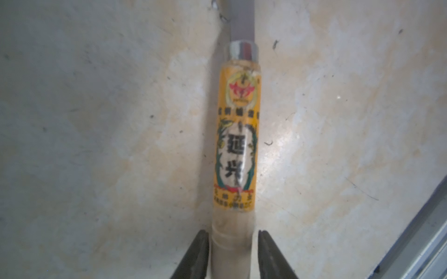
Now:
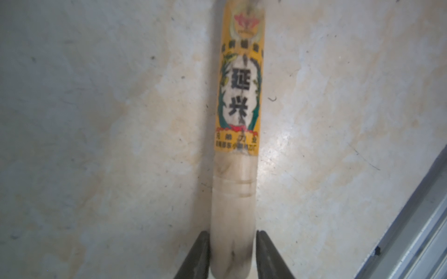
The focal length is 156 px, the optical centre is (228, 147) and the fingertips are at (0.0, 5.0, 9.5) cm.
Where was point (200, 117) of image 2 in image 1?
[198, 166]
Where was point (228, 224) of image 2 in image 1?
[225, 272]
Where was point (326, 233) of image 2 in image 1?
[323, 261]
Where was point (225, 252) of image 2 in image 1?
out of view
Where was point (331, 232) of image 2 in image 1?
[329, 260]
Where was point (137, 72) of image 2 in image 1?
[138, 131]
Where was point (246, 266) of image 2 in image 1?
out of view
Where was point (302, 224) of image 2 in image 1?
[300, 254]
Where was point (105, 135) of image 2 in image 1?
[112, 189]
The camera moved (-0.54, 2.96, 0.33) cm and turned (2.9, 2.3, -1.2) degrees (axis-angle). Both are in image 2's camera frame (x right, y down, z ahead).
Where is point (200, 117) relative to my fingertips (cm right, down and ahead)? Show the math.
Same point in image 1: (198, 166)
Lens distortion: small
Without the rotation = (198, 166) rotated by (-2.9, -2.3, 1.2) degrees = (191, 174)
Shift in y = 174 − 117 = 57 px
Pixels from centre = 174 − 147 = 27 px
Depth = (focal length × move down − pixels from centre × move ahead) ÷ shift = (156 × 2.96 − 27 × 0.33) ÷ 57 = (461.76 − 8.91) ÷ 57 = 452.85 ÷ 57 = 7.9 cm
Right of the camera = (x − centre x) × depth ÷ focal length = (200 − 228) × 7.9 ÷ 156 = -1.4 cm
Down from the camera = (y − centre y) × depth ÷ focal length = (117 − 147) × 7.9 ÷ 156 = -1.5 cm
From the fingertips = (right, down, depth) − fingertips = (-1.4, -1.5, 7.9) − (0.0, 5.0, 9.5) = (-1.4, -6.5, -1.6) cm
Would closing now pinch that exact spot? no
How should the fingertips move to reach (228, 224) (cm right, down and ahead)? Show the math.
Same point in image 1: (225, 272)
Lens distortion: small
Without the rotation = (225, 272) rotated by (-2.9, -2.3, 1.2) degrees = (216, 286)
Shift in y = 286 − 224 = 62 px
Pixels from centre = 286 − 147 = 139 px
Depth = (focal length × move down − pixels from centre × move ahead) ÷ shift = (156 × 2.96 − 139 × 0.33) ÷ 62 = (461.76 − 45.87) ÷ 62 = 415.89 ÷ 62 = 6.7 cm
Right of the camera ≈ 0.0 cm
Down from the camera ≈ 3.1 cm
From the fingertips = (right, down, depth) − fingertips = (0.0, 3.1, 6.7) − (0.0, 5.0, 9.5) = (0.0, -1.9, -2.8) cm
Would closing now pinch that exact spot? no
